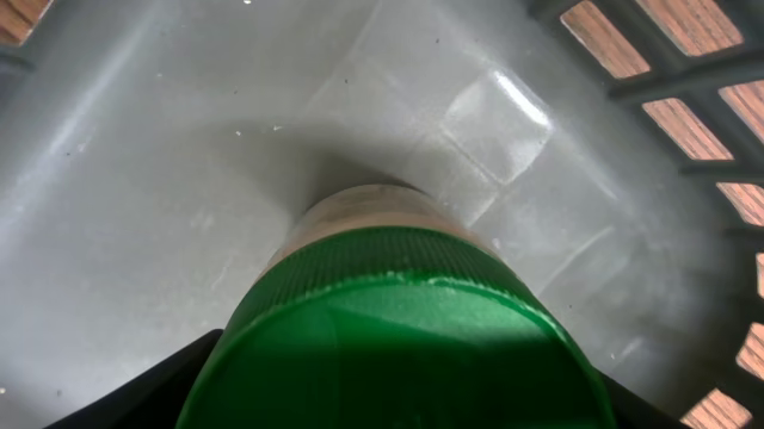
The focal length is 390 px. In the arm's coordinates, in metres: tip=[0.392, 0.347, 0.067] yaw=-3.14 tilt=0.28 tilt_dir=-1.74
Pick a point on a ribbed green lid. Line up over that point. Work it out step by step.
Ribbed green lid: at (390, 334)
Where the gripper would land: (374, 285)
Gap right in the picture ≈ 0.000 m
Gap up in the picture ≈ 0.023 m (measured parallel to the ground, though from here the point appears below the landing spot)
Picture right, in the arm's axes = (cos(yaw), sin(yaw)) = (cos(-3.14), sin(-3.14)) = (-1.000, -0.002)
Picture up, in the arm's axes = (-sin(yaw), cos(yaw)) = (0.002, -1.000)
Move = gap right × picture right + gap up × picture up = 0.000 × (-1.000, -0.002) + 0.023 × (0.002, -1.000) = (0.000, -0.023) m
New position = tip + move = (0.392, 0.347) + (0.000, -0.023) = (0.392, 0.324) m
Distance to move = √(0.000² + (-0.023)²) = 0.023 m
Lined up before moving (within 0.02 m)? 0.023 ≥ 0.02, so no
